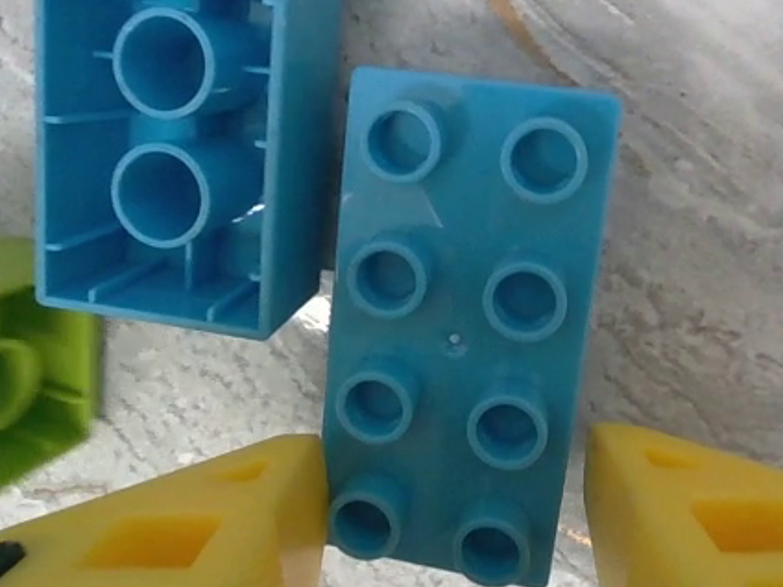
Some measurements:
Q: Would you mind estimating how wide the blue brick at [475, 179] is (inches)? Use a full sentence.
A: To grasp the blue brick at [475, 179], the gripper must open about 1.2 in.
Q: How far away from the viewer does the blue brick at [475, 179] sit (inches)? Use a full sentence.
A: The distance between the lens and the blue brick at [475, 179] is 3.4 in.
